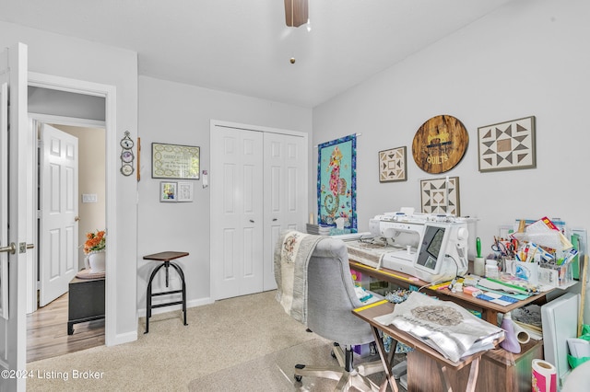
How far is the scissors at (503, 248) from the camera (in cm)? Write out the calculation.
Opposite edges: (491, 247), (518, 247)
Real size across the view ≈ 16.4 cm
Apparent size = 518 - 491 = 27 px
Focal length ≈ 280 px
Depth = focal length × real size / apparent size = 280 × 16.4 / 27 = 170.1 cm
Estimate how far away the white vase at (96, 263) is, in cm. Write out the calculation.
Opposite edges: (95, 251), (95, 273)
Real size across the view ≈ 21.9 cm
Apparent size = 273 - 251 = 22 px
Depth = focal length × real size / apparent size = 280 × 21.9 / 22 = 278.7 cm
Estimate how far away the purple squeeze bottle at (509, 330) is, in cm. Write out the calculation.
Opposite edges: (505, 313), (517, 353)
Real size across the view ≈ 19.1 cm
Apparent size = √((517 - 505)² + (353 - 313)²) = 42 px
Depth = focal length × real size / apparent size = 280 × 19.1 / 42 = 127.3 cm
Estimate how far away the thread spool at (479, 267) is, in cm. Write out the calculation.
Opposite edges: (480, 257), (480, 276)
Real size across the view ≈ 11.7 cm
Apparent size = 276 - 257 = 19 px
Depth = focal length × real size / apparent size = 280 × 11.7 / 19 = 172.4 cm
